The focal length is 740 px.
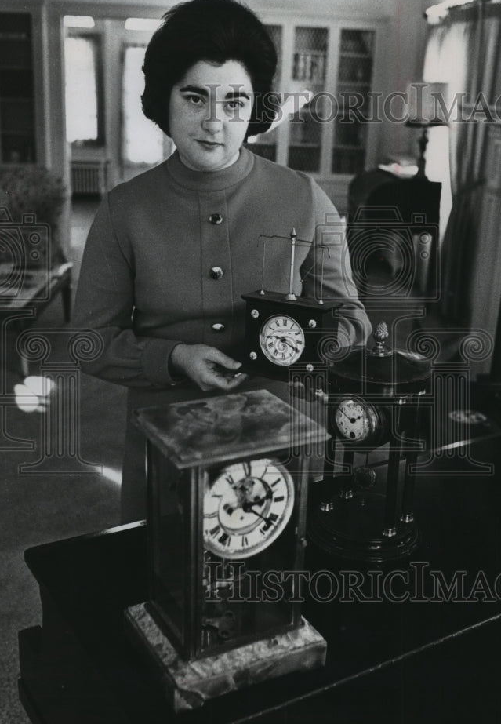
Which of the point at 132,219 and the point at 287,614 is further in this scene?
the point at 132,219

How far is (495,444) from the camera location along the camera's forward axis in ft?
5.72

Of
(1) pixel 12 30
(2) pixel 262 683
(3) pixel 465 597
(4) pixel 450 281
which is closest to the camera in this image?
(2) pixel 262 683

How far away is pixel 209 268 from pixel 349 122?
599 millimetres

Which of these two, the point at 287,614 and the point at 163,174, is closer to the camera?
the point at 287,614

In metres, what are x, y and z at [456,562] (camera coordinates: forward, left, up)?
(1.26, -0.35, -0.34)

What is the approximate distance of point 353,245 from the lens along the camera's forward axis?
1.58 meters

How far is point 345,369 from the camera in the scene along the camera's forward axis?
1.12 metres

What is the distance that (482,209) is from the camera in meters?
2.46

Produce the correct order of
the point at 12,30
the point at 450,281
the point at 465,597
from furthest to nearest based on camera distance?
the point at 450,281 > the point at 12,30 > the point at 465,597

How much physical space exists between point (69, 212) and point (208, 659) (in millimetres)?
1010

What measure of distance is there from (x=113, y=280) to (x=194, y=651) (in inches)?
23.9

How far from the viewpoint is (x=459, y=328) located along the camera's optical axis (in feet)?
7.59

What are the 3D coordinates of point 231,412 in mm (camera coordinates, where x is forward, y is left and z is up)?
(953, 24, -66)

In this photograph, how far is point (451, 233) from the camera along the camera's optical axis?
7.31ft

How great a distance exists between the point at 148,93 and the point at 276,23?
0.92 ft

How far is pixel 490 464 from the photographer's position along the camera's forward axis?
64.5 inches

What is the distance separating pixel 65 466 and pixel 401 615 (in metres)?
1.23

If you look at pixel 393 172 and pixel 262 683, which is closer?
pixel 262 683

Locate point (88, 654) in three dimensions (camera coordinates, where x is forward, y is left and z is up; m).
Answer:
(1.05, 0.23, -0.41)

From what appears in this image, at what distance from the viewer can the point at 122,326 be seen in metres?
1.29

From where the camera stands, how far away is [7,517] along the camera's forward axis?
7.73ft

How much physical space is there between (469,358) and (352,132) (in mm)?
1230
